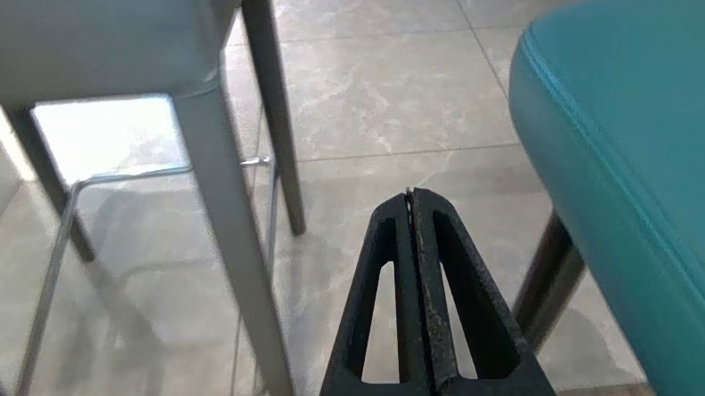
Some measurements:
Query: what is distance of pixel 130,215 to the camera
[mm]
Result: 1135mm
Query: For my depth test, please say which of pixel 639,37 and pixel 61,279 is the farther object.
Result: Pixel 61,279
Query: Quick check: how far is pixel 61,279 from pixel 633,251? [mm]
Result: 1020mm
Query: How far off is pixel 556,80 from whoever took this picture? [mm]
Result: 286mm
